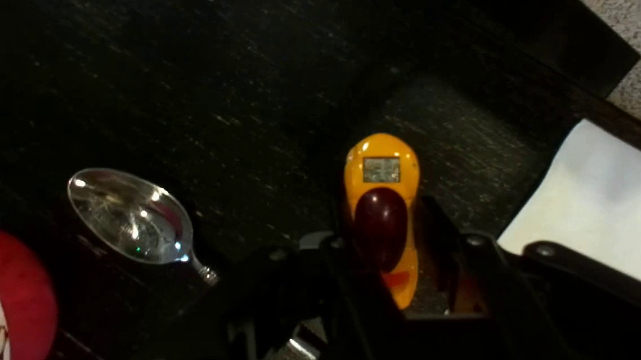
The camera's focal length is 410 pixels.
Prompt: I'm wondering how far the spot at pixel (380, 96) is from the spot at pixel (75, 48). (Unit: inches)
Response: Looks like 7 in.

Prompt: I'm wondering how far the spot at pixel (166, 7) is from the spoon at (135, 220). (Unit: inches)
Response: Looks like 5 in.

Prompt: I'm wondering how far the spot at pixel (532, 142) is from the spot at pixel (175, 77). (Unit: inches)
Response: Looks like 7 in.

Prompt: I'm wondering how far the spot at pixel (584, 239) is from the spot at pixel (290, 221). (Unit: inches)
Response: Looks like 6 in.

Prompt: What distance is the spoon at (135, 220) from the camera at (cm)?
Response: The camera is 22 cm from the spoon at (135, 220).

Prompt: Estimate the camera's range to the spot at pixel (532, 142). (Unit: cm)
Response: 20 cm, roughly.

